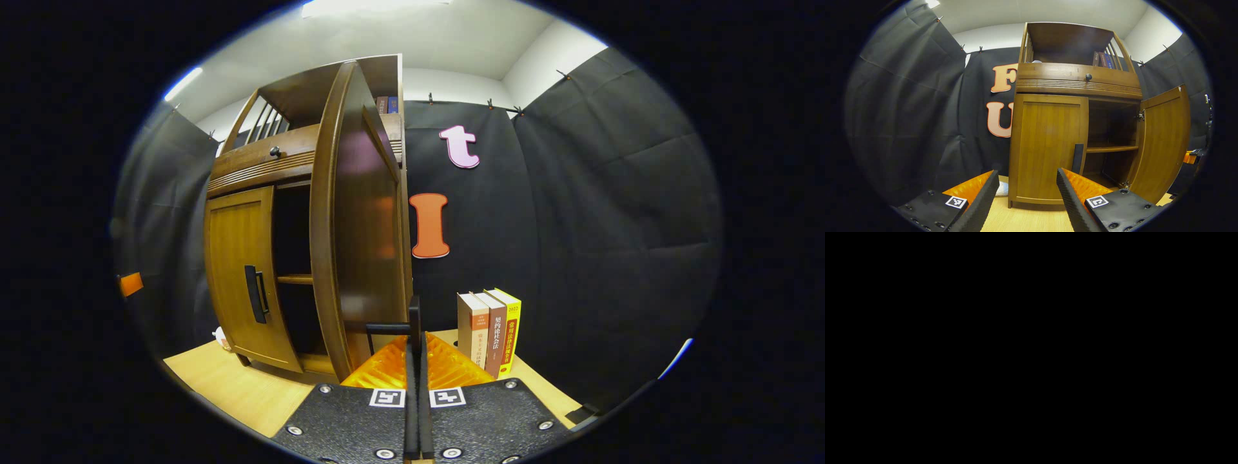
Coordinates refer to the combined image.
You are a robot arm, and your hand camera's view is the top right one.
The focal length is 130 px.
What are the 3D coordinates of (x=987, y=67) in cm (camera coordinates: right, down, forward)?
(-42.3, -53.7, 106.5)

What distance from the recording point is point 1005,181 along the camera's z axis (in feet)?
2.39

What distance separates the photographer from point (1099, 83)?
1.451 ft

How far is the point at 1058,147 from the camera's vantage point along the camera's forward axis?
433 millimetres

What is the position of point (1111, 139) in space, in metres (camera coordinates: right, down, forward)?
(0.514, 0.170, 0.664)

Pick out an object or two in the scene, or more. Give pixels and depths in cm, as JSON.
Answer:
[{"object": "wooden shoe cabinet", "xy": [1078, 87], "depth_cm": 45.2}, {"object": "dark vertical handle", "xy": [1078, 159], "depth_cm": 38.5}, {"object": "shelf", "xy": [1110, 149], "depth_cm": 41.3}]

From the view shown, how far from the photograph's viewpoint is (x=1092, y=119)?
732 millimetres

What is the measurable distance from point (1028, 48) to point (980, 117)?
0.74 m

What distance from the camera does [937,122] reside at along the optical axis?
28.15 inches

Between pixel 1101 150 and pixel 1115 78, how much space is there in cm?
35.6

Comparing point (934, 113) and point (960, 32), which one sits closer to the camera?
point (934, 113)

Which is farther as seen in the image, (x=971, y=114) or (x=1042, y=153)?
(x=971, y=114)

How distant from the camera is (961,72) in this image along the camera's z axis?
0.98 meters

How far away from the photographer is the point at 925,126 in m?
0.59

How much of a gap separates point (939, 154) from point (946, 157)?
0.07 metres

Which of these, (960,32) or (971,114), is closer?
(971,114)

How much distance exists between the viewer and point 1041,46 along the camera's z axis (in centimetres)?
82.2

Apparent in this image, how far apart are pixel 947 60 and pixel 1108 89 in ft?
3.74
